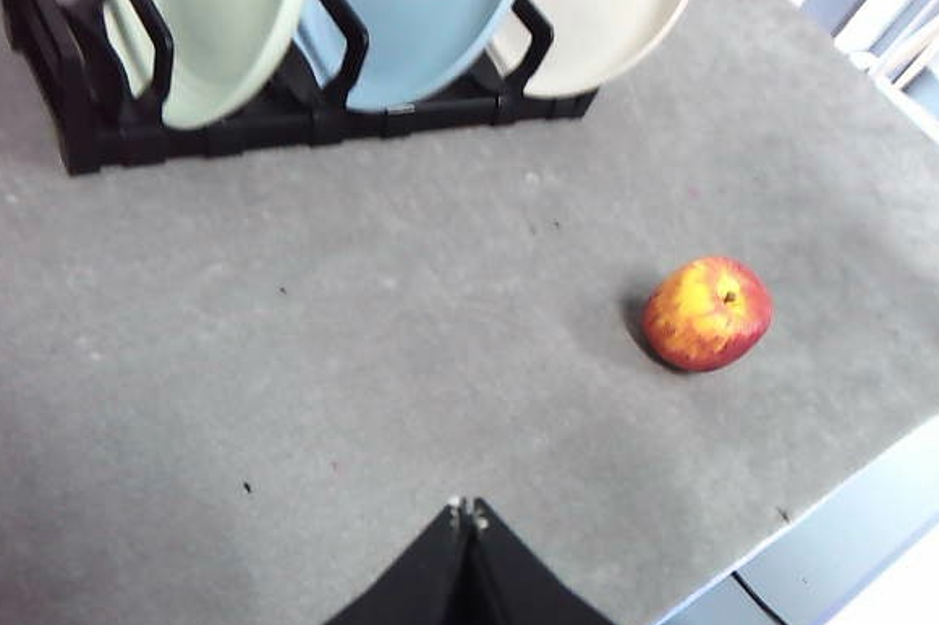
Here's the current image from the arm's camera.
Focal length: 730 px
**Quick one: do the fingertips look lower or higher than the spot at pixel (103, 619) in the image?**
higher

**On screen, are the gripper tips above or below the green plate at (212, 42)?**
below

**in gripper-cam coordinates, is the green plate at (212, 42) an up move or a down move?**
up

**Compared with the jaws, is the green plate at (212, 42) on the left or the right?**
left

